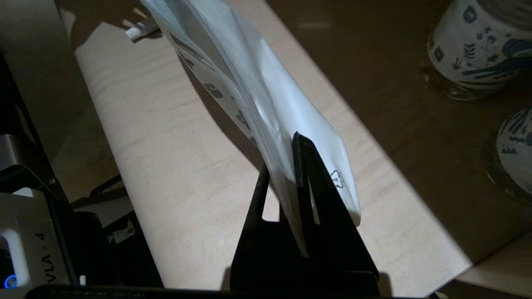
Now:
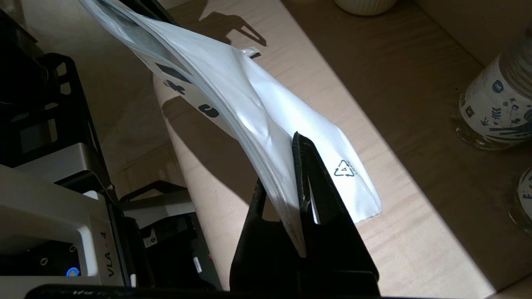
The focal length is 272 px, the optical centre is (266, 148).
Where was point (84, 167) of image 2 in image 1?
[15, 161]
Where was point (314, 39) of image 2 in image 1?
out of view
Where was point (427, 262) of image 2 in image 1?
[394, 238]
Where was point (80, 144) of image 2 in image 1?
[7, 136]
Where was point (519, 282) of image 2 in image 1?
[498, 250]
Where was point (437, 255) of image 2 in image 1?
[405, 228]
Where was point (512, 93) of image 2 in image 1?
[487, 20]
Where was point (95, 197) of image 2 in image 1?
[30, 194]
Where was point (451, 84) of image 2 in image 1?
[419, 27]
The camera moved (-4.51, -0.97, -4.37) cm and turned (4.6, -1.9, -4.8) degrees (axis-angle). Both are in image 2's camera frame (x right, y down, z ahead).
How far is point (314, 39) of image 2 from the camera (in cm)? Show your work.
In image 1: out of view, so can't triangulate
Estimated depth ≈ 34.3 cm
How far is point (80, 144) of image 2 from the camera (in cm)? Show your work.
In image 1: (7, 136)
Lens distortion: small
Corrected for the turn = (7, 136) rotated by (-4.6, 1.9, 4.8) degrees = (25, 137)
Shift in x = 25 - 80 = -55 px
Pixels from centre = 25 - 266 = -241 px
Depth = (focal length · move right - pixels from centre · move ahead) / shift = (272 · (-4.51) - (-241) · (-4.37)) / (-55) = (-1226.72 - 1053.17) / (-55) = -2279.89 / (-55) = 41.5 cm
